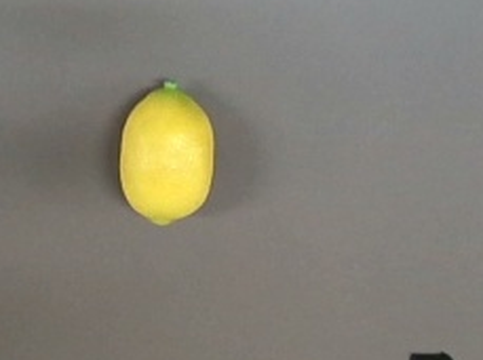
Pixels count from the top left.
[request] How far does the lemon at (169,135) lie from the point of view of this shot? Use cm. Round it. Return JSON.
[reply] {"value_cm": 51}
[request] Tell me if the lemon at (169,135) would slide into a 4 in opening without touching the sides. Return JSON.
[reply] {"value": true}
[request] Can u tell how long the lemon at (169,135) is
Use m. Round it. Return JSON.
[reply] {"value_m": 0.09}
